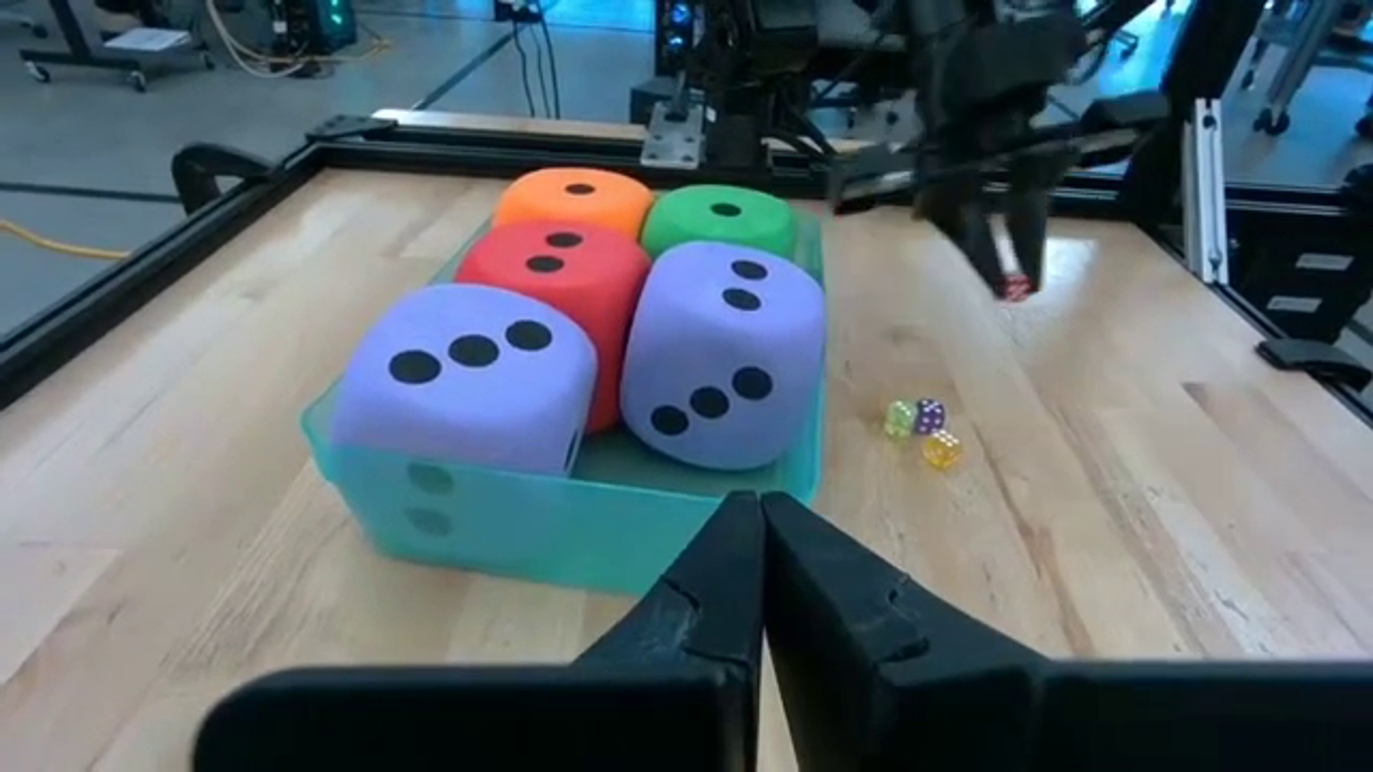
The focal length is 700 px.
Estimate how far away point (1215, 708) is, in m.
0.035
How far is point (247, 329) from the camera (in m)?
0.403
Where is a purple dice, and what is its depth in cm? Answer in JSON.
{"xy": [726, 331], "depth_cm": 28.6}
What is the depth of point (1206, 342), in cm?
45.6
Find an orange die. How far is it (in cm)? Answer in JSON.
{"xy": [593, 196], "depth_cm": 38.6}
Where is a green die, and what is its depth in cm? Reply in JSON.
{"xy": [702, 213], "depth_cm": 37.5}
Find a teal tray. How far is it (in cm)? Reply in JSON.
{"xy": [588, 532], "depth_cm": 24.8}
